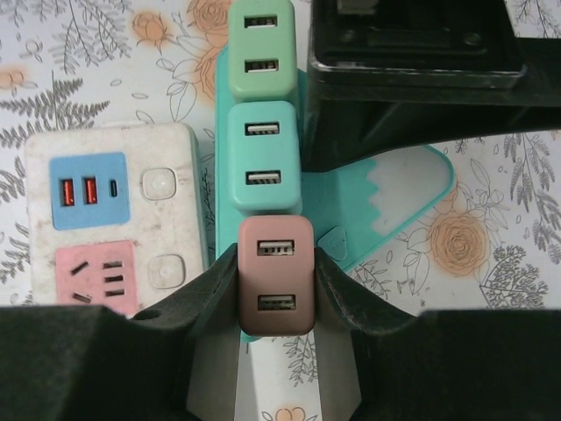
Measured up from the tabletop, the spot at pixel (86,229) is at 3.0 cm.
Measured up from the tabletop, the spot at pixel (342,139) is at 7.5 cm.
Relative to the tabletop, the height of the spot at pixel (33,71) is 0.0 cm.
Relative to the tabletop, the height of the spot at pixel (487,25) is 12.8 cm.
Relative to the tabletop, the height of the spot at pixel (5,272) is 0.0 cm.
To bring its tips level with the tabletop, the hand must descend 4.9 cm.
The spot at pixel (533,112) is 11.6 cm above the tabletop.
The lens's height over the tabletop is 19.9 cm.
